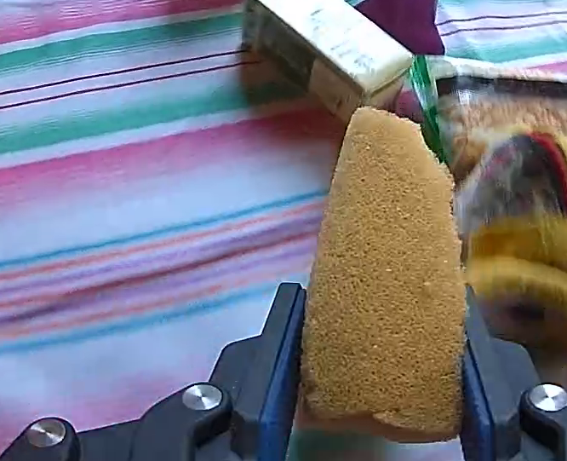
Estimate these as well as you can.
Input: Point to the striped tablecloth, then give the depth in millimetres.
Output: x=45, y=161, 187 millimeters
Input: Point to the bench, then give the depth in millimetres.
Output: The camera can't see the bench from here.
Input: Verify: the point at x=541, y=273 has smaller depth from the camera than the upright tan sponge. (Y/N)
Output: N
